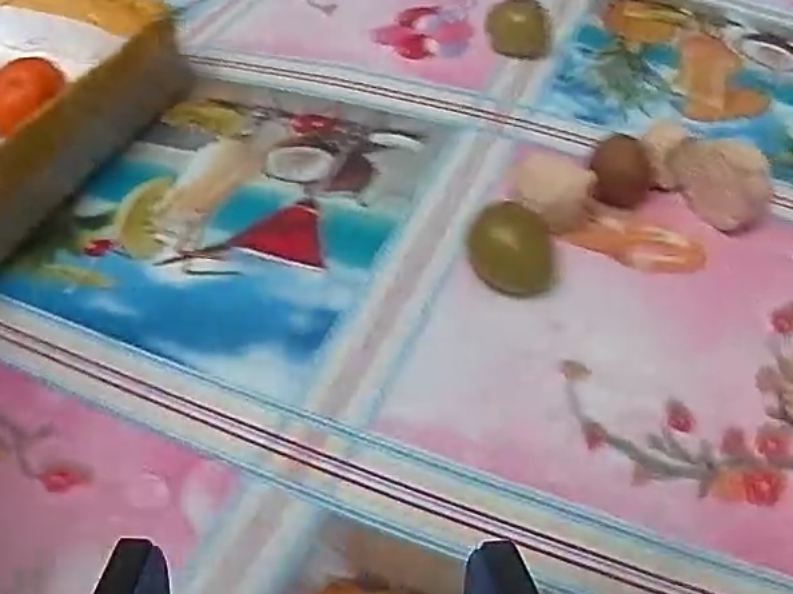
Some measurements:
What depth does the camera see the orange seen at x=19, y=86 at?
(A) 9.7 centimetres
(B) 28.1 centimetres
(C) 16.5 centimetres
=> (B) 28.1 centimetres
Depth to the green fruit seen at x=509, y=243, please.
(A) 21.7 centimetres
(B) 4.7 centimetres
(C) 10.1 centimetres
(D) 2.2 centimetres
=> (A) 21.7 centimetres
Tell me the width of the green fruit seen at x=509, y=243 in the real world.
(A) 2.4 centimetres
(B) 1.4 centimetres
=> (A) 2.4 centimetres
